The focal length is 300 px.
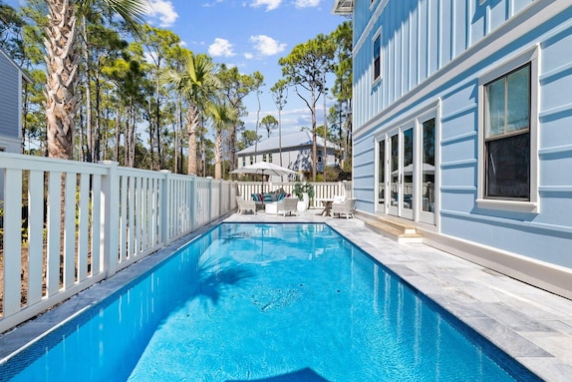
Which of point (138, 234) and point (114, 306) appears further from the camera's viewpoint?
point (138, 234)

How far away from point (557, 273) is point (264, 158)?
102 ft

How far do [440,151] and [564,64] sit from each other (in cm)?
241

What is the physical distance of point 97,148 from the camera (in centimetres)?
2020

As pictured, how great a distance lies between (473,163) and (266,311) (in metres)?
3.79

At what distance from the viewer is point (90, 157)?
18.6 m

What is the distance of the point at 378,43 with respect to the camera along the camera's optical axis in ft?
28.6

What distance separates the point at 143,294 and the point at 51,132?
239 cm

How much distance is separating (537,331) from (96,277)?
4.33 meters

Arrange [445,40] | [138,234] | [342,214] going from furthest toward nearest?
[342,214] > [445,40] > [138,234]

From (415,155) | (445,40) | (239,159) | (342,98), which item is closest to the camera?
(445,40)

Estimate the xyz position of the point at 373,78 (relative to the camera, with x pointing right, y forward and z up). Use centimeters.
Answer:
(264, 916, 342)

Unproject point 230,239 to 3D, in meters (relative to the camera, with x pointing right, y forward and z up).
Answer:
(-1.37, 7.38, -1.19)

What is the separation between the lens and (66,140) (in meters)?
3.83

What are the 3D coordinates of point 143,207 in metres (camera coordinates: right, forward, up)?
(-2.18, 4.52, -0.26)

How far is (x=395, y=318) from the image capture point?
10.2ft

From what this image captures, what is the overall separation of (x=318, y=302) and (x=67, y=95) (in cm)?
411

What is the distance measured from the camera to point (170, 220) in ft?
19.5

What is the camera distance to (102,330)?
2.64m

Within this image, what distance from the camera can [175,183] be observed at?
6.09 meters

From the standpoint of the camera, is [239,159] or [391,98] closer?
[391,98]

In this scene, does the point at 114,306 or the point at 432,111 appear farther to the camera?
the point at 432,111

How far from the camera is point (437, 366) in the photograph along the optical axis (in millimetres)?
2272
